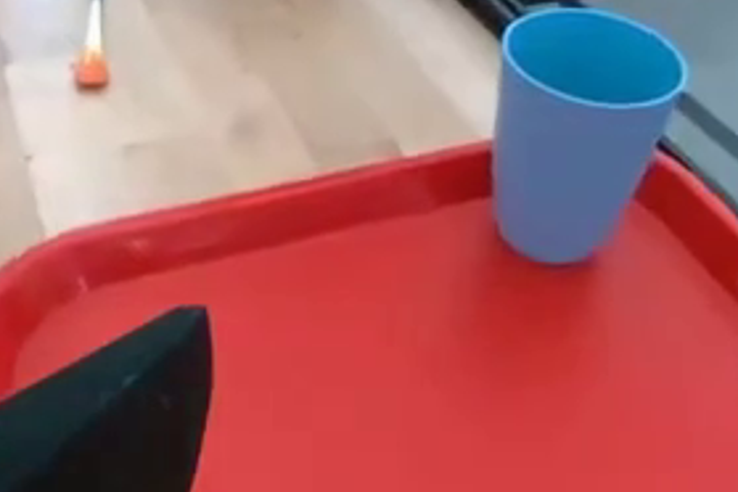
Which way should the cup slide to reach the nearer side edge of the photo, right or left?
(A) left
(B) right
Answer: B
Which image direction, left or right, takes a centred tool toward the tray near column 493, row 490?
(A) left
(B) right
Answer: B
